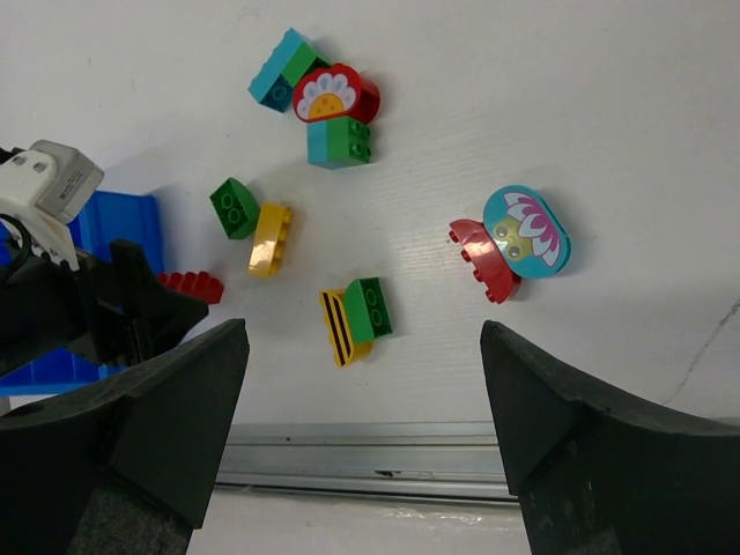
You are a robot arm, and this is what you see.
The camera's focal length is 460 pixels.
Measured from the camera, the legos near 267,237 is 383 millimetres away.
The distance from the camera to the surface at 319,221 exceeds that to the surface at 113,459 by 316 millimetres.
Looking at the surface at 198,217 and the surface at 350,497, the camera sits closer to the surface at 350,497.
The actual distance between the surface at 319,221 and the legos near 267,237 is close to 46 millimetres.
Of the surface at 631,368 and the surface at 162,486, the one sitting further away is the surface at 631,368.
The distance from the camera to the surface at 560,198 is 304 millimetres.
